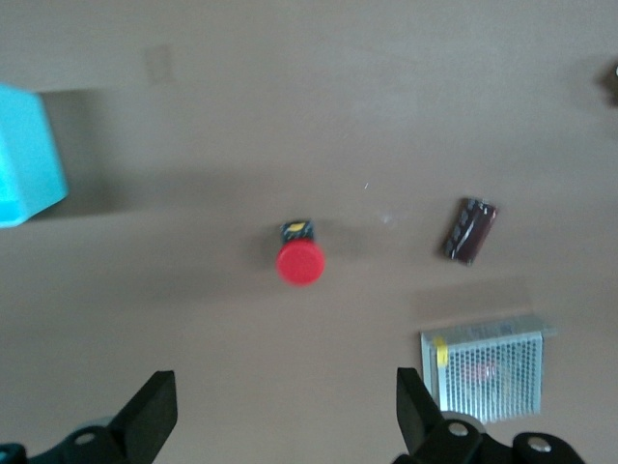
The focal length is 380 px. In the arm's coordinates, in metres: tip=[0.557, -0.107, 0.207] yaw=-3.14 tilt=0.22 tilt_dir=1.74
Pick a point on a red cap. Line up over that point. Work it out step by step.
Red cap: pixel (300, 263)
Going straight down, the gripper lands at: (292, 262)
Offset right in the picture ≈ 0.006 m
Offset up in the picture ≈ -0.001 m
Picture right, in the arm's axes = (cos(yaw), sin(yaw)) = (cos(-3.14), sin(-3.14)) = (-1.000, -0.002)
Picture up, in the arm's axes = (-sin(yaw), cos(yaw)) = (0.002, -1.000)
Move = offset right × picture right + offset up × picture up = 0.006 × (-1.000, -0.002) + (-0.001) × (0.002, -1.000) = (-0.006, 0.001) m
Target = tip + move = (0.557, -0.107) + (-0.006, 0.001) = (0.551, -0.106) m
Length of the move = √((-0.006)² + 0.001²) = 0.006 m
Lined up already (within 0.02 m)? 0.006 < 0.02, so yes
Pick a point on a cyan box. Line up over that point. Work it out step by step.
Cyan box: pixel (28, 159)
Going straight down, the gripper lands at: (292, 262)
Offset right in the picture ≈ -0.208 m
Offset up in the picture ≈ 0.082 m
Picture right, in the arm's axes = (cos(yaw), sin(yaw)) = (cos(-3.14), sin(-3.14)) = (-1.000, -0.002)
Picture up, in the arm's axes = (-sin(yaw), cos(yaw)) = (0.002, -1.000)
Move = offset right × picture right + offset up × picture up = -0.208 × (-1.000, -0.002) + 0.082 × (0.002, -1.000) = (0.208, -0.082) m
Target = tip + move = (0.557, -0.107) + (0.208, -0.082) = (0.765, -0.189) m
Length of the move = √(0.208² + (-0.082)²) = 0.224 m
Lined up already (within 0.02 m)? 0.224 ≥ 0.02, so no
